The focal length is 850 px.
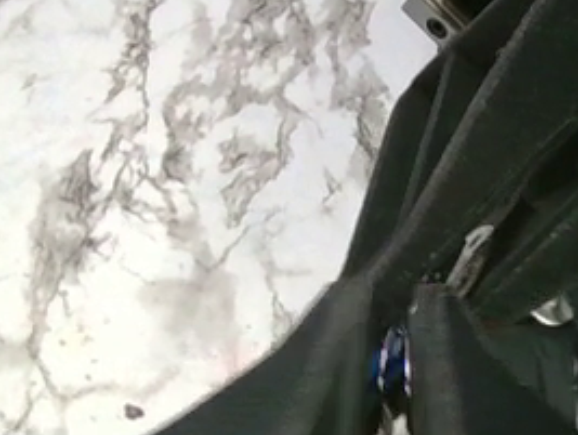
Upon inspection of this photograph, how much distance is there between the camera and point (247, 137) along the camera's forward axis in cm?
55.0

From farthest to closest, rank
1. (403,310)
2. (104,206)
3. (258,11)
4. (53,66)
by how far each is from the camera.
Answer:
(258,11) → (53,66) → (104,206) → (403,310)

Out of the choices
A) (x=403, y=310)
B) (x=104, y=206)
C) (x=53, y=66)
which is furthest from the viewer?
(x=53, y=66)

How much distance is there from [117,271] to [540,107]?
37.4 cm

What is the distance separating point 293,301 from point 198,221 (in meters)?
0.076

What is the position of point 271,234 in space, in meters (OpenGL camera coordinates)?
(-0.009, -0.010, -0.508)

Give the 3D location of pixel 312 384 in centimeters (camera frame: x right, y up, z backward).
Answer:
(0.3, -1.9, -9.8)

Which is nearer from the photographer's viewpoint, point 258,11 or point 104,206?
point 104,206

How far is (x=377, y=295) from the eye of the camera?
15.9cm

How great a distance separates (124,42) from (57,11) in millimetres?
52

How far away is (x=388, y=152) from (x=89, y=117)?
15.15 inches

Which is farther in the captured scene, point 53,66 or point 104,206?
point 53,66

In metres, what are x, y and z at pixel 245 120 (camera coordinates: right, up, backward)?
(-0.026, 0.063, -0.558)

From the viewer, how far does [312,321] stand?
123 millimetres

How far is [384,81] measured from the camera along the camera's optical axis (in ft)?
1.933

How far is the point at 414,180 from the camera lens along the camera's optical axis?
0.562ft

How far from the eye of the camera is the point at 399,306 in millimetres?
159

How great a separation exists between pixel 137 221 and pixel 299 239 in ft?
0.304

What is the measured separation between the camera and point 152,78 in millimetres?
572

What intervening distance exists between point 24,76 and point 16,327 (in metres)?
0.178

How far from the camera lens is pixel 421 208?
0.154 m

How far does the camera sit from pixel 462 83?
7.03 inches

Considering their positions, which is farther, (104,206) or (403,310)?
(104,206)
